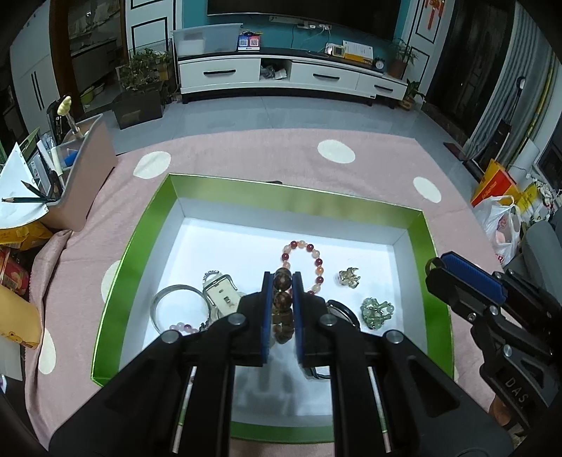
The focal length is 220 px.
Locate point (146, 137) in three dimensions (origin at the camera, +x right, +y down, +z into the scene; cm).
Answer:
(-84.9, -53.4, 109.3)

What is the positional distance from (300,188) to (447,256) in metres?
0.14

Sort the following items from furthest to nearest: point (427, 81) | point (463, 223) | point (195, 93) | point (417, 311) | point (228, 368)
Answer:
point (427, 81)
point (195, 93)
point (463, 223)
point (417, 311)
point (228, 368)

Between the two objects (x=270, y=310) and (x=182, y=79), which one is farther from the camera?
(x=182, y=79)

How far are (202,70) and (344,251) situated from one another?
1595 millimetres

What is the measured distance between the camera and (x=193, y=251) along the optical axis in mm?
225

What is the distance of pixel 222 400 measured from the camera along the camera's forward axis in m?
0.04

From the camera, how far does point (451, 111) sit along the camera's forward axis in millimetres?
1860

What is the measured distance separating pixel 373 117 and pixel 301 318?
192.1cm

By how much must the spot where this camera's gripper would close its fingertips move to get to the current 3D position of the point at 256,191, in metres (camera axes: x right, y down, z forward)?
(-0.023, -0.065, 0.073)

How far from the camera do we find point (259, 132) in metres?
0.36

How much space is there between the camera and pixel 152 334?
0.532 ft

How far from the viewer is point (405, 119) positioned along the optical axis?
1.73 meters

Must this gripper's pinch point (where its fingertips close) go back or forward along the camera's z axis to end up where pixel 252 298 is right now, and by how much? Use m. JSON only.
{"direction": "back", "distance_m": 0.034}

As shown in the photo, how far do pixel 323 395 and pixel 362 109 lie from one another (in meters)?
2.01

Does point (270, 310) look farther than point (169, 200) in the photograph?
No

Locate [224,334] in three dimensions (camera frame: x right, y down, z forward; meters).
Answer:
(-0.020, 0.041, 0.069)

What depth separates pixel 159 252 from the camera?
19.4 centimetres

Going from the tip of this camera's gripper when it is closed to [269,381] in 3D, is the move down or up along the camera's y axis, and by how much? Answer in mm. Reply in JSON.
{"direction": "down", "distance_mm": 107}

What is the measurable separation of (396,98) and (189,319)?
2343 mm

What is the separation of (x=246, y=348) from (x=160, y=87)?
167.2cm

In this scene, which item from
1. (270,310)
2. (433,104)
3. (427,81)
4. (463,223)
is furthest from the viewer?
(433,104)

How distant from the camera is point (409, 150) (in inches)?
16.64

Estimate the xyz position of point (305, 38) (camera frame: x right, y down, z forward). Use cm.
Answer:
(20.9, -158.9, 135.5)

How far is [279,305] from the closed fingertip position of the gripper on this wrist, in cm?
1.7

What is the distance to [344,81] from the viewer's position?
4.839ft

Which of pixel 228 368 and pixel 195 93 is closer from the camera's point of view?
pixel 228 368
